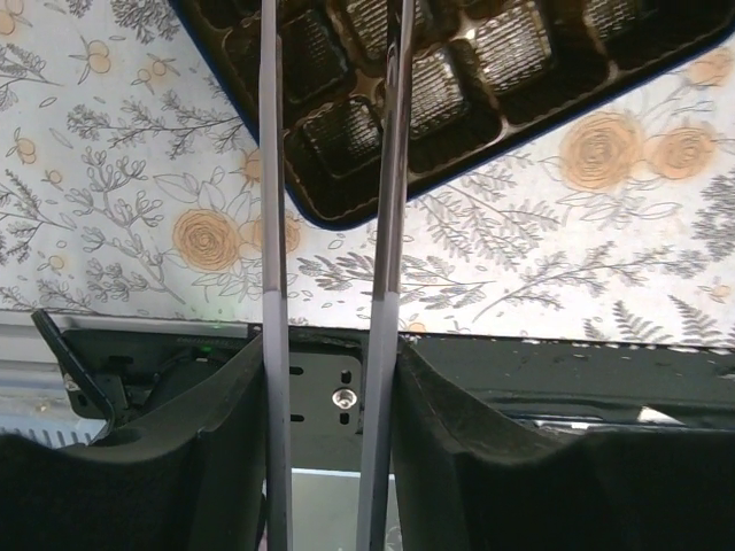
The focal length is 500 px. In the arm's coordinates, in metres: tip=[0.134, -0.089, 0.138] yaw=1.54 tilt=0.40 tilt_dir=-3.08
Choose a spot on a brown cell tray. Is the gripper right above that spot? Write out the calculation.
Brown cell tray: at (524, 62)
Going straight down, the gripper lands at: (345, 203)
Error right in the image ≈ 0.083 m
Error up in the image ≈ 0.072 m
Image right, in the arm's axes = (cos(yaw), sin(yaw)) = (cos(1.54), sin(1.54)) = (0.031, 1.000)
Image up, in the arm's axes = (-sin(yaw), cos(yaw)) = (-1.000, 0.031)
Move = error right · image right + error up · image up = 0.083 · (0.031, 1.000) + 0.072 · (-1.000, 0.031) = (-0.069, 0.085) m
Target = tip + move = (0.134, -0.089) + (-0.069, 0.085) = (0.065, -0.004) m
Distance to move = √((-0.069)² + 0.085²) = 0.109 m
Lined up (within 0.02 m)? 0.109 ≥ 0.02, so no
